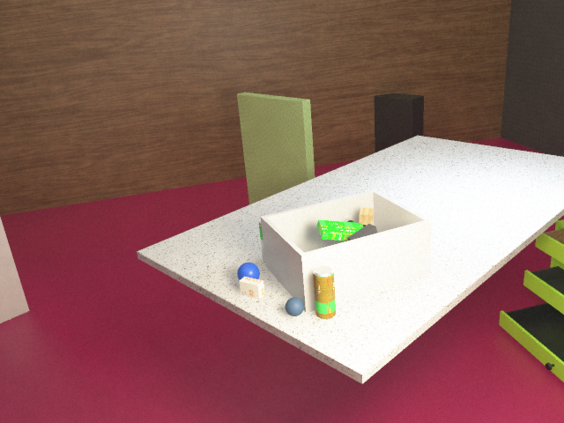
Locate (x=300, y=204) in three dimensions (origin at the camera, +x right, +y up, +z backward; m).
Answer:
(0.073, 0.030, -2.134)

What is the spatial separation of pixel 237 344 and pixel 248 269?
0.951 metres

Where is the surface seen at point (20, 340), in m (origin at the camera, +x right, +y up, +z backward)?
(-1.248, -0.617, -2.554)

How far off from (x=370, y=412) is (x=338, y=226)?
31.98 inches

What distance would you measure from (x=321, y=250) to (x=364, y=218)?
312 millimetres

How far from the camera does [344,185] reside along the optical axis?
229.0 cm

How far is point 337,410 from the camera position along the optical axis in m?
1.962

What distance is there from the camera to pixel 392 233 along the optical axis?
144.0 cm

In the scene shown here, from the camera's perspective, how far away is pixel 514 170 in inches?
90.09

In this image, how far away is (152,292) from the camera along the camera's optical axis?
2874mm

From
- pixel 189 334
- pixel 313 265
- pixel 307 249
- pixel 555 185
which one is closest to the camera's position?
pixel 313 265

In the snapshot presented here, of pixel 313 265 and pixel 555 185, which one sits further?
pixel 555 185

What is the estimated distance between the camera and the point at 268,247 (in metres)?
1.602

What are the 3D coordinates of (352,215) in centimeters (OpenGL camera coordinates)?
(23.0, -1.3, -172.3)

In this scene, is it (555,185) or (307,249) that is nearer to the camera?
(307,249)

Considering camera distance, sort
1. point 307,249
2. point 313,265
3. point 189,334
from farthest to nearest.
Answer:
point 189,334
point 307,249
point 313,265

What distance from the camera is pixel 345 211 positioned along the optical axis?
170.6 cm

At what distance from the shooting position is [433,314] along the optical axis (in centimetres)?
136.0

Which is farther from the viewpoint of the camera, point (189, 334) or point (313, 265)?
point (189, 334)

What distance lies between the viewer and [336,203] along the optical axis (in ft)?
5.519

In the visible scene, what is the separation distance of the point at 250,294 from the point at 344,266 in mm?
285

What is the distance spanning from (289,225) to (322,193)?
2.002 ft

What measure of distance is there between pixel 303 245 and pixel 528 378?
107.9 cm
